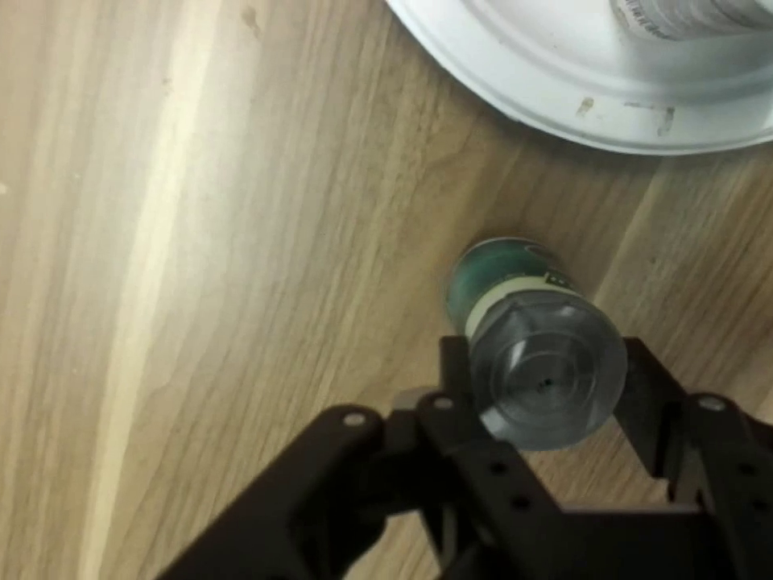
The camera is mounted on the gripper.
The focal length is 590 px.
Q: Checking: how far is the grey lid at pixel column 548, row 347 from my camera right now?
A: 14.9 centimetres
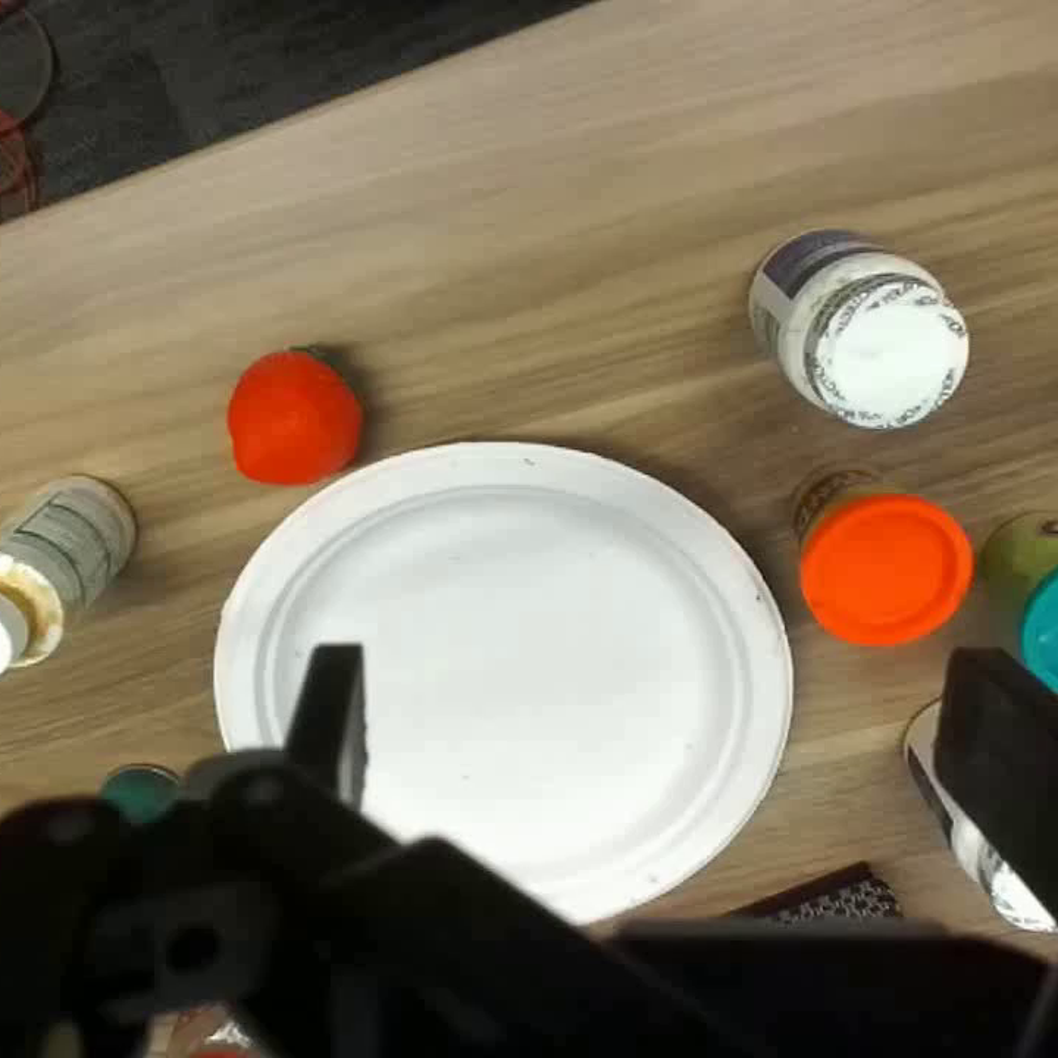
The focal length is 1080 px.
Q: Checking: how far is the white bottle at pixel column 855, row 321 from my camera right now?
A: 28.1 centimetres
